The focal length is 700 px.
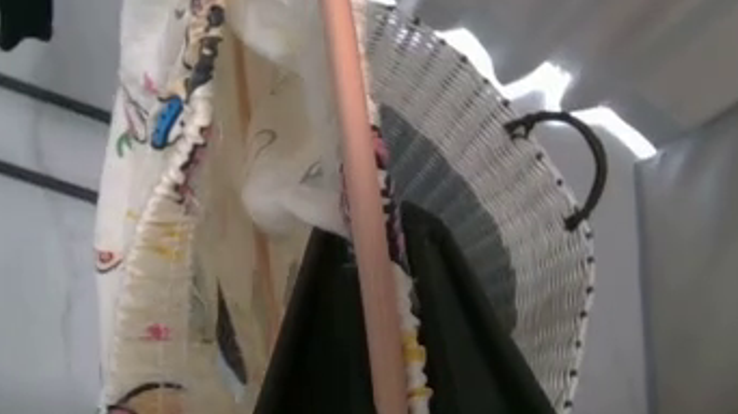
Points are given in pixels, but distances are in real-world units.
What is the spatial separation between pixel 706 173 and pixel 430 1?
0.66 metres

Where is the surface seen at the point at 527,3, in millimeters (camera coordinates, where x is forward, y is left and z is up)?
(1403, -307, 398)

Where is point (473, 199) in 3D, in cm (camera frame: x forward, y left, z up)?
(97.2, -14.2, 1.0)

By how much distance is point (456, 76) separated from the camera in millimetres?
895

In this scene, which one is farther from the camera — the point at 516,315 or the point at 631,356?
the point at 631,356

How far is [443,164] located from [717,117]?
0.78 m

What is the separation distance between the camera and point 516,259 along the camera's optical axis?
940mm

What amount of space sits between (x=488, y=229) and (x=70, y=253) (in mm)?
619

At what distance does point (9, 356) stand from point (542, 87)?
1188 mm

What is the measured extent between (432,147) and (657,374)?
2.368 feet

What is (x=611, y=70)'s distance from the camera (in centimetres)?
147.4

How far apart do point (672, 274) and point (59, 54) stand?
121.7 centimetres

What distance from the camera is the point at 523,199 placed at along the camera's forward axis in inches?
35.70

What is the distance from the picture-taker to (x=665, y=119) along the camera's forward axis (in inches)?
60.17

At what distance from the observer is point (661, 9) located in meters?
1.32

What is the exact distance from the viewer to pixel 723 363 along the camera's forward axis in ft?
4.12

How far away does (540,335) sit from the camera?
0.83 m

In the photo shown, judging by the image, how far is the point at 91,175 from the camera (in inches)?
42.54

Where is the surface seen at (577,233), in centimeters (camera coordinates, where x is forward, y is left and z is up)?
(83.1, -24.2, -3.2)
